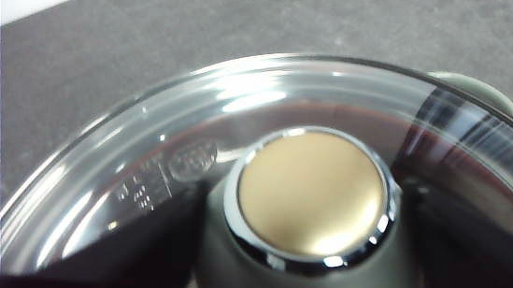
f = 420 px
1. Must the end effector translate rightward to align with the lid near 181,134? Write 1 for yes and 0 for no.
0
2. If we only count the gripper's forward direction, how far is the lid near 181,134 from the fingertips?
8.6 centimetres
